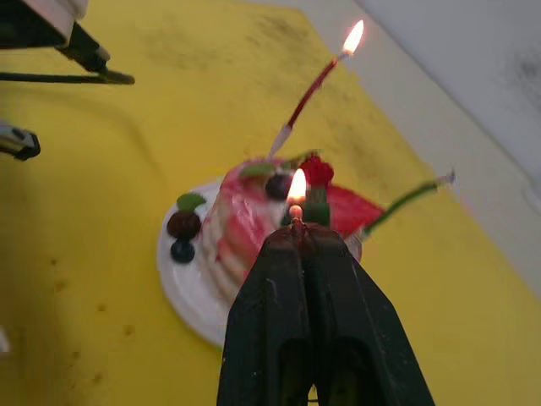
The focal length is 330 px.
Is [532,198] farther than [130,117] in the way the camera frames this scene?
Yes

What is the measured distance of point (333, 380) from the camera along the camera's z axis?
0.061 metres

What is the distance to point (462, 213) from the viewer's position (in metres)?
0.380

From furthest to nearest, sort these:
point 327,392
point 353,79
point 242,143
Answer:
point 353,79
point 242,143
point 327,392

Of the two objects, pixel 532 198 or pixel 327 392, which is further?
pixel 532 198

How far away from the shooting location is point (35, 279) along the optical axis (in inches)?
6.73

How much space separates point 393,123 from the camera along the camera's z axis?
48.2 centimetres

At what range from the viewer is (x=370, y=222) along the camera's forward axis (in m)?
0.143

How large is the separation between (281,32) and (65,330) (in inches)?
17.94

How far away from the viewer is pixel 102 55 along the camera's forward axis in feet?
0.553

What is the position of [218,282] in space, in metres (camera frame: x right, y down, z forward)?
(-0.026, 0.042, 0.172)

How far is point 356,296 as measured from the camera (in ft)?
0.213

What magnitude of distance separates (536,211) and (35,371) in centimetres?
63.5

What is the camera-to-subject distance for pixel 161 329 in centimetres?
18.4

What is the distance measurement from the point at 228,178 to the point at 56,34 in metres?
0.091

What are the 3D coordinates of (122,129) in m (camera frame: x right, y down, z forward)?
(-0.113, -0.055, 0.252)

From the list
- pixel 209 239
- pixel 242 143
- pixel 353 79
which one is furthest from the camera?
pixel 353 79

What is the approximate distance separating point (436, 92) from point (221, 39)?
0.456m

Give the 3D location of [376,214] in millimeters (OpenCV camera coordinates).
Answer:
(48, 6, 148)

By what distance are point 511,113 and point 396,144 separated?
335 mm

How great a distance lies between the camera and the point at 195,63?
347 millimetres

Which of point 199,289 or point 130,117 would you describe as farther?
point 130,117
